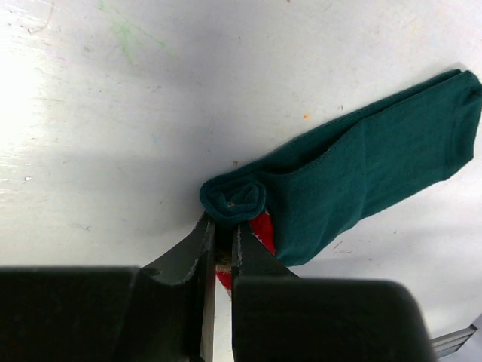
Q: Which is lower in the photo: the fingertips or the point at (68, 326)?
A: The point at (68, 326).
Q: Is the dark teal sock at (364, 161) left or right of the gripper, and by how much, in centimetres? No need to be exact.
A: Right by 8 centimeters.
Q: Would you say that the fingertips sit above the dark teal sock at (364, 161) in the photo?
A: No.
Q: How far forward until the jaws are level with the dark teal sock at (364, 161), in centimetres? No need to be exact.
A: About 4 centimeters.
